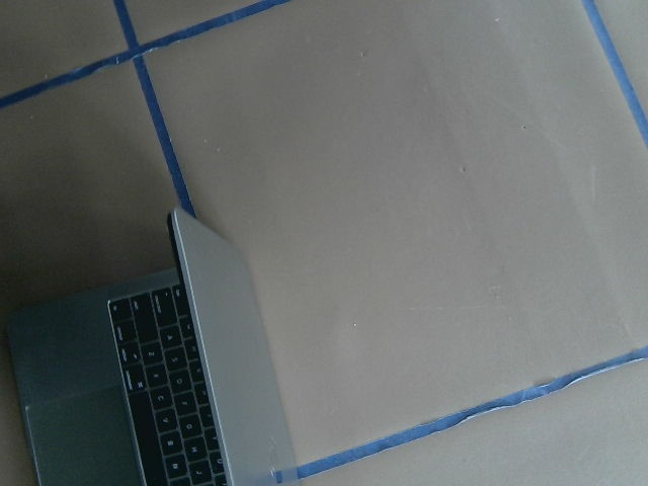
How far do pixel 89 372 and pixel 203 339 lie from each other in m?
0.245

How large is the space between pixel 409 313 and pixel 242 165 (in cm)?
19.5

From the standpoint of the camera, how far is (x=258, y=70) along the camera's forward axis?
0.425 m

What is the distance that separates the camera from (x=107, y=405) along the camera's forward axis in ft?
1.310

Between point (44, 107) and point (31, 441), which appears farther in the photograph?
point (44, 107)

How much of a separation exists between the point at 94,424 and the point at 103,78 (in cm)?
30.8

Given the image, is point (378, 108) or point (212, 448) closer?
point (212, 448)

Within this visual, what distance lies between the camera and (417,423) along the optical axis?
0.390 meters

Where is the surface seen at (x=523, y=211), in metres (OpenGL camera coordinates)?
(0.170, 0.030, -0.402)

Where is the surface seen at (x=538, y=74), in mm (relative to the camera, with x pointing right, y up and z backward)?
(188, 150, -413)

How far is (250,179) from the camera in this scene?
1.366ft

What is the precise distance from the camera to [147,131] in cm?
42.5

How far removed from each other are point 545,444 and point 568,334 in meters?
0.092

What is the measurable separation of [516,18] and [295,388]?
1.241ft

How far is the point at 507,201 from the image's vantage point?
0.404m

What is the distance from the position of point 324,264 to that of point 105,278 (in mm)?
193

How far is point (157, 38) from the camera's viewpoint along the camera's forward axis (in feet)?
1.419

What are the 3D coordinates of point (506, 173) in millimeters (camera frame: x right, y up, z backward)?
(157, 62, -406)

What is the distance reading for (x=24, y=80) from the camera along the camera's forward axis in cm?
43.5

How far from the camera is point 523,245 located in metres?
0.400

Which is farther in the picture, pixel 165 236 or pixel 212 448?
pixel 165 236
